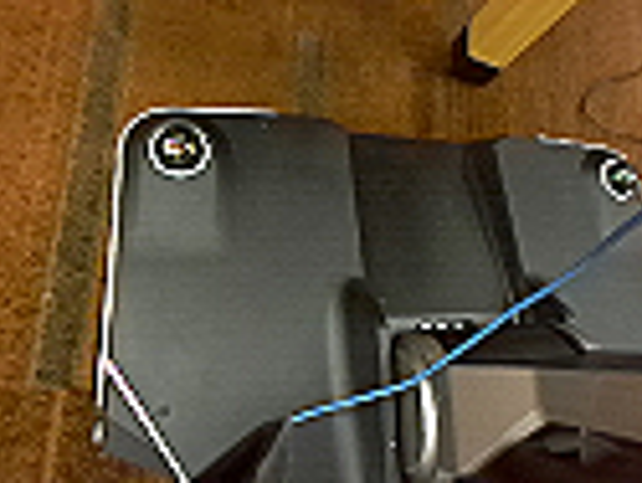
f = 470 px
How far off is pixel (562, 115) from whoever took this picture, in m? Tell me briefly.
Pixel (562, 115) sits 0.952 metres from the camera.
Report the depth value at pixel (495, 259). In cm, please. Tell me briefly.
Measured from the camera, pixel (495, 259) is 53.4 centimetres away.
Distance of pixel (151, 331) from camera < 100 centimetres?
yes
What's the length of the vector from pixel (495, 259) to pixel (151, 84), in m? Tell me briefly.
The estimated distance from pixel (151, 84) to pixel (495, 259) is 0.588 metres.
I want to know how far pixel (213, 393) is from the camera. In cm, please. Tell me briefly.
Along the camera's viewing axis, pixel (213, 393) is 40.8 centimetres out.
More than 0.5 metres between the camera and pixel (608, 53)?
yes
